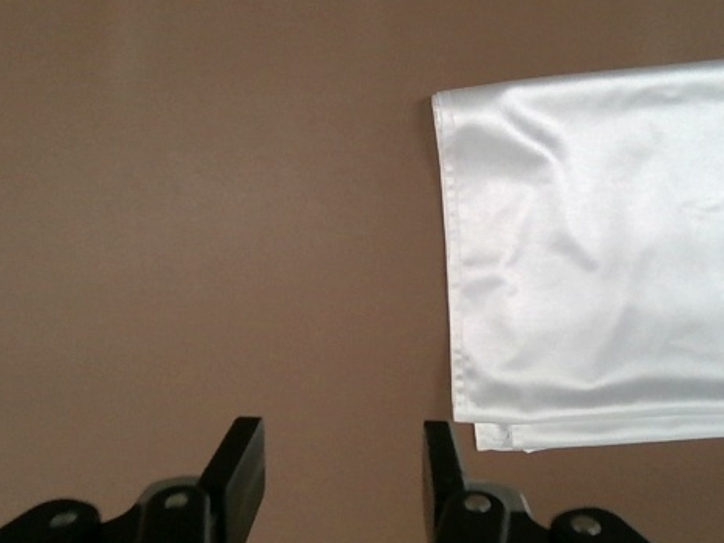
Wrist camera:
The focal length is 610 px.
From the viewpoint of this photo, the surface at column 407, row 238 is 587 millimeters away.
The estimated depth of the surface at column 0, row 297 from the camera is 628 millimeters.
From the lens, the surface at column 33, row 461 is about 634 millimeters away.
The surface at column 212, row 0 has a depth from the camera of 591 millimeters.
